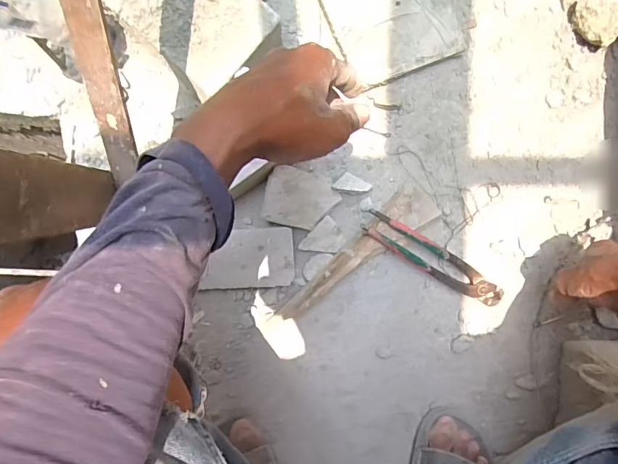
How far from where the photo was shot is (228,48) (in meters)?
0.509

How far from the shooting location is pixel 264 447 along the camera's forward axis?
1.852 ft

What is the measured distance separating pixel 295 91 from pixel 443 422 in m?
0.497

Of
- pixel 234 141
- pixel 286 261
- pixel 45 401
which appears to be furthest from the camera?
pixel 286 261

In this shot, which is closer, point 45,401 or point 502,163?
point 45,401

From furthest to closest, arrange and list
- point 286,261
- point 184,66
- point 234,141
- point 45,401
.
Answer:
1. point 286,261
2. point 184,66
3. point 234,141
4. point 45,401

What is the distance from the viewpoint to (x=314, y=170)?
23.01 inches

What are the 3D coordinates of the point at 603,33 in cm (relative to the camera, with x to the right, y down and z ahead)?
(38.4, -25.9, 56.5)

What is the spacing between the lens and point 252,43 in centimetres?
51.1

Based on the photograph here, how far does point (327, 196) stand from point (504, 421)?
396mm

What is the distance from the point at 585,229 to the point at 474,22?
1.067 feet

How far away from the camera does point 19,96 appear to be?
22.96 inches

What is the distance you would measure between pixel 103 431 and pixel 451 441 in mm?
501

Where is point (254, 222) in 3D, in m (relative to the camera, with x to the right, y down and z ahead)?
(-0.073, -0.012, 0.582)

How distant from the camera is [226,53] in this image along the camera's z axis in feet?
1.671

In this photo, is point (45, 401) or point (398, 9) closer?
point (45, 401)

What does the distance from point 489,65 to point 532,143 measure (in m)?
0.123

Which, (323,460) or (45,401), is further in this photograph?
(323,460)

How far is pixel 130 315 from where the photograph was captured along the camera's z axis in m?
0.215

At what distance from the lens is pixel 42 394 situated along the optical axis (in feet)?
0.630

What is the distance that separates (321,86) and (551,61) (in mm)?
472

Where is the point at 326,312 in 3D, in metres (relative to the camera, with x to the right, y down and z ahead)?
(0.023, 0.109, 0.587)

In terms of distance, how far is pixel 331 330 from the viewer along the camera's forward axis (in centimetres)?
59.0
